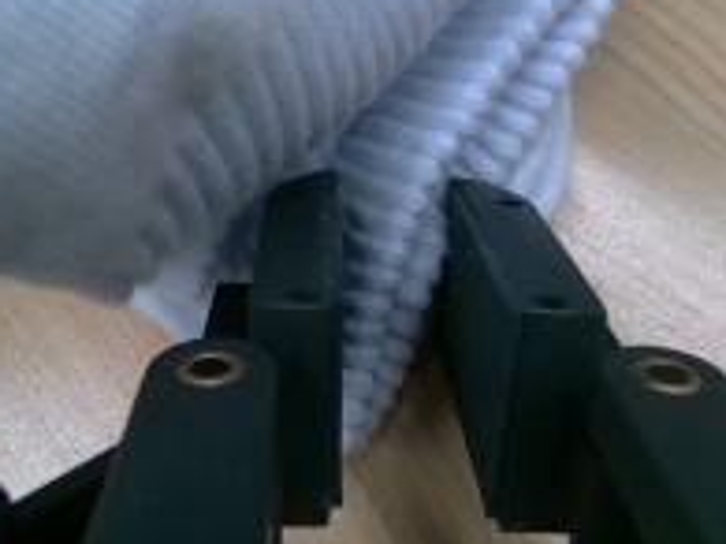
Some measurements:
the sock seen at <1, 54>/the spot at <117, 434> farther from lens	The spot at <117, 434>
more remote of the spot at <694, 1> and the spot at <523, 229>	The spot at <694, 1>
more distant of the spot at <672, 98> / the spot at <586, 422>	The spot at <672, 98>
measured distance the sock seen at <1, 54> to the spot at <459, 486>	7.6 cm
